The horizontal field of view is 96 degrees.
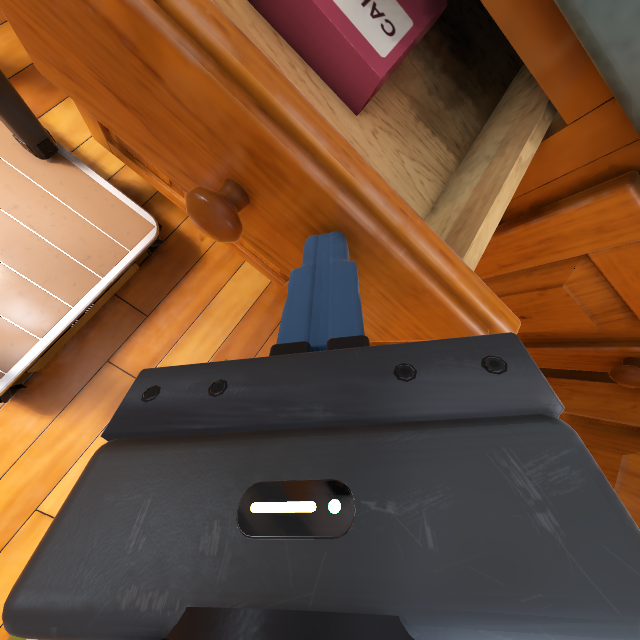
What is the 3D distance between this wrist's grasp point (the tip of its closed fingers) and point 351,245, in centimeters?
1.3

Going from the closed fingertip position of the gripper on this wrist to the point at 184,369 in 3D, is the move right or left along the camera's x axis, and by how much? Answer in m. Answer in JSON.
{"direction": "left", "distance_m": 0.040}

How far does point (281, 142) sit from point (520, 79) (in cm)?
37.9

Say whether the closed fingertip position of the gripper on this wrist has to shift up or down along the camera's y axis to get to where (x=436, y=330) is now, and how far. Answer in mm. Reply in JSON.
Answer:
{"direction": "down", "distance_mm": 39}

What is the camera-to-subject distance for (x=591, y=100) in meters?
0.195

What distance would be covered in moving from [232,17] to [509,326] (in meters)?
0.300

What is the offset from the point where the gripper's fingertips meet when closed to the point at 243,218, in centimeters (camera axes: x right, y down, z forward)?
(-5.6, -3.5, 4.0)

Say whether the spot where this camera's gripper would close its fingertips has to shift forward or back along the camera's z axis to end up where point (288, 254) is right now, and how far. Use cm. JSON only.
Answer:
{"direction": "forward", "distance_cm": 4.7}

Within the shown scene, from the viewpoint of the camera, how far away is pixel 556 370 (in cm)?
45.5

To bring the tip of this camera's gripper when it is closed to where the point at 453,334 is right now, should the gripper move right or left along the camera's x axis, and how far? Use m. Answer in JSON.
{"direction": "right", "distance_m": 0.071}

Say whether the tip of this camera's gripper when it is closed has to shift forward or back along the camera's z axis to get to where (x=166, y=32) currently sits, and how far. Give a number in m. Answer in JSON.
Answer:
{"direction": "back", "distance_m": 0.047}

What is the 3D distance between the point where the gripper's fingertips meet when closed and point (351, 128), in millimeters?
176

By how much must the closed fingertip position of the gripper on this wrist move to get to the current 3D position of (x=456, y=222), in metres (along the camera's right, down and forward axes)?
(0.098, -0.041, 0.066)

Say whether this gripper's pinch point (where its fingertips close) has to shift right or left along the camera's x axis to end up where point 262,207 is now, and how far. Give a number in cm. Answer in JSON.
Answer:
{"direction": "left", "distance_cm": 3.8}

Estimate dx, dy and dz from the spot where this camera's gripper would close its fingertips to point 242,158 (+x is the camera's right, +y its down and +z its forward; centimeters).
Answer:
(-4.2, -4.5, -1.3)

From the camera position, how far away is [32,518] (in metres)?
0.705

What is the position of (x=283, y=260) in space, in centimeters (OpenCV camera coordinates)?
(-2.7, -4.4, 21.0)

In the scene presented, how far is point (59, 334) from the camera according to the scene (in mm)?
647

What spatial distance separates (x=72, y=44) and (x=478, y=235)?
23.8cm

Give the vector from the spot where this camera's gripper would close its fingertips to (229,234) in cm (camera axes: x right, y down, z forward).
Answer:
(-5.4, -1.4, 0.6)
